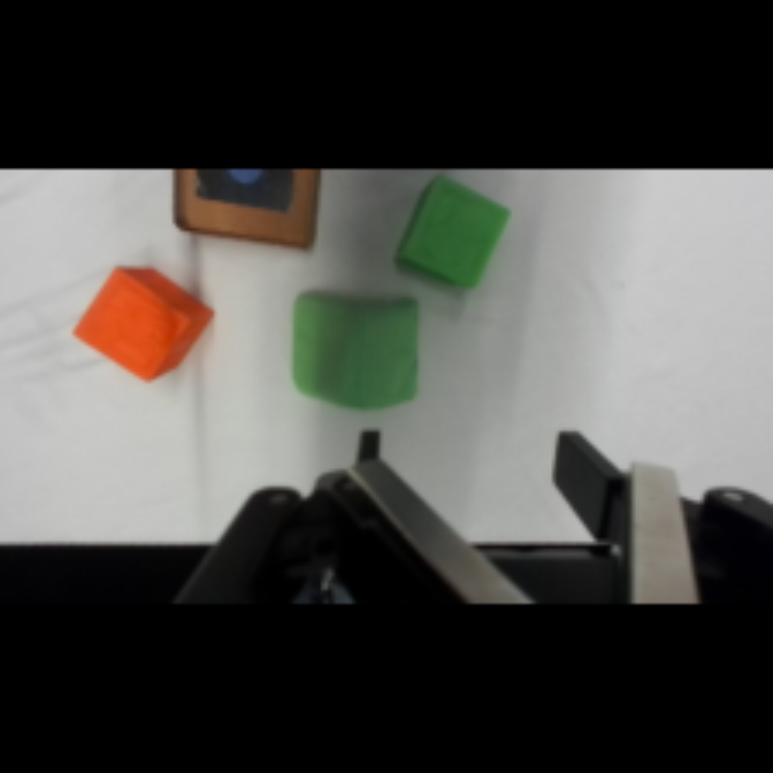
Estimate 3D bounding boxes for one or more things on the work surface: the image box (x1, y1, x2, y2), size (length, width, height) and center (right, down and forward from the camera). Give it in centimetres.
1. orange cube: [76, 269, 214, 380]; [6.1, 6.1, 4.9]; [-16.5, -4.6, 29.9] cm
2. green cloth: [293, 293, 418, 411]; [9.5, 8.2, 4.3]; [-2.3, -2.8, 32.2] cm

